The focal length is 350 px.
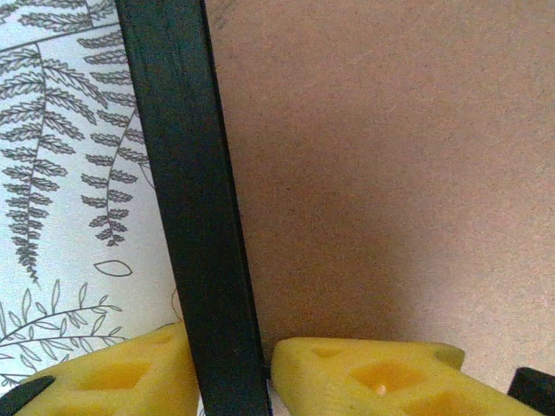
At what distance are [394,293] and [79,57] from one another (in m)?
0.095

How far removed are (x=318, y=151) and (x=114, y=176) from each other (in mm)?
50

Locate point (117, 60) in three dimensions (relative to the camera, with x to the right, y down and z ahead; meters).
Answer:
(-0.037, -0.034, 0.078)

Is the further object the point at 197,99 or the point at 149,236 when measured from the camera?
the point at 149,236

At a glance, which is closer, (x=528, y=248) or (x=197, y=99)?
(x=197, y=99)

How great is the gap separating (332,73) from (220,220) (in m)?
0.041

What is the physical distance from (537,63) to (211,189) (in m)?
0.080

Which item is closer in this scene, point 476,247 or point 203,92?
point 203,92

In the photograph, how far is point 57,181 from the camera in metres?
0.083

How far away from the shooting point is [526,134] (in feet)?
0.271

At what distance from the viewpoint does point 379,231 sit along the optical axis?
86 millimetres

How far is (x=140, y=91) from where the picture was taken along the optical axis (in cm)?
6.7

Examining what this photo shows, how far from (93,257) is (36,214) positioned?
17 mm

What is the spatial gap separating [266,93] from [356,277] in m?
0.050

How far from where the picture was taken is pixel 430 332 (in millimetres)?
93

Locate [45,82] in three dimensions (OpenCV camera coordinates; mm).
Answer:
(-53, -29, 78)

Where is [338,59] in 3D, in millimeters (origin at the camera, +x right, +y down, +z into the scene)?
(14, -33, 77)

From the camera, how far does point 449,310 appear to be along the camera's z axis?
0.092 m

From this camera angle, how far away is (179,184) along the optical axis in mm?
71

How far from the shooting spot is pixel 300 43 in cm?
7.6

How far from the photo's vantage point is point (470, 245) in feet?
0.290
